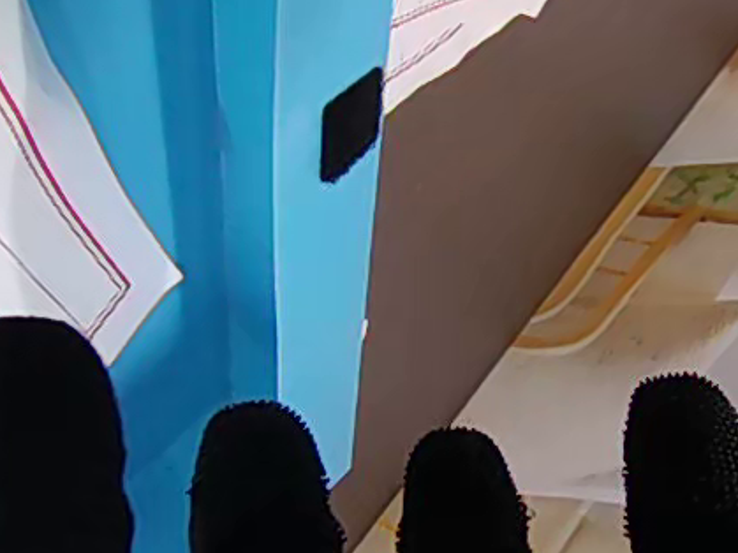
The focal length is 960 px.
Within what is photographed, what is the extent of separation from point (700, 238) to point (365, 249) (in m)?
0.48

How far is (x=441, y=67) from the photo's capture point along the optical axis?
41.7 centimetres

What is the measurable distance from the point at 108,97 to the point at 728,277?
0.54 m

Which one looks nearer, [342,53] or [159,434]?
[342,53]

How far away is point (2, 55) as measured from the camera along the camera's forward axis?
8.18 inches

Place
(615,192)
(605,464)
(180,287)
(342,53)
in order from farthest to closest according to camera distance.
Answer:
(615,192)
(605,464)
(180,287)
(342,53)

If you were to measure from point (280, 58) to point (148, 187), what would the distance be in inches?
2.96

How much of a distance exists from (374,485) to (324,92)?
0.38 m

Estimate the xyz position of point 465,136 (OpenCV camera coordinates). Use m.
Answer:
(0.049, -0.067, 0.475)

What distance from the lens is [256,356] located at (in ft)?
1.02

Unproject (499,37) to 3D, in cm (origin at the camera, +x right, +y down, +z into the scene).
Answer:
(6.2, -10.9, 45.5)

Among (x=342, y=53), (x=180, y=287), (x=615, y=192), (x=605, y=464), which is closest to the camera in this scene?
(x=342, y=53)

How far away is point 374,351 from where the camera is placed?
0.50m

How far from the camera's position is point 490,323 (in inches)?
24.76

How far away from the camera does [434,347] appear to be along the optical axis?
56.6 cm

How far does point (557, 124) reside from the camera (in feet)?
1.88

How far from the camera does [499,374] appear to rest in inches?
25.81

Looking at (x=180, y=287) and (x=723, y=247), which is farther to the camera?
(x=723, y=247)

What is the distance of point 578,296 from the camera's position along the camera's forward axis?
690 mm

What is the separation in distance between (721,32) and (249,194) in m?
0.68

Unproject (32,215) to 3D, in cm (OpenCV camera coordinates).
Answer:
(-7.8, -1.3, 24.0)

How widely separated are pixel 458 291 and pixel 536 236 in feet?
0.33

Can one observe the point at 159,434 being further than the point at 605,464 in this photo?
No
